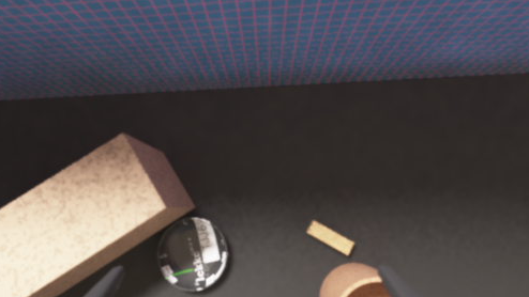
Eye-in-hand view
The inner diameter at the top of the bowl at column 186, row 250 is 8 centimeters.
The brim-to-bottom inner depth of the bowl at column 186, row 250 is 2 centimeters.
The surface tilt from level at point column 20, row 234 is 0 deg.
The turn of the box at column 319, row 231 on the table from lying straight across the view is 28 deg.
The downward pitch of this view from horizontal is 81 deg.
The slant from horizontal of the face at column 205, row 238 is 1 deg.
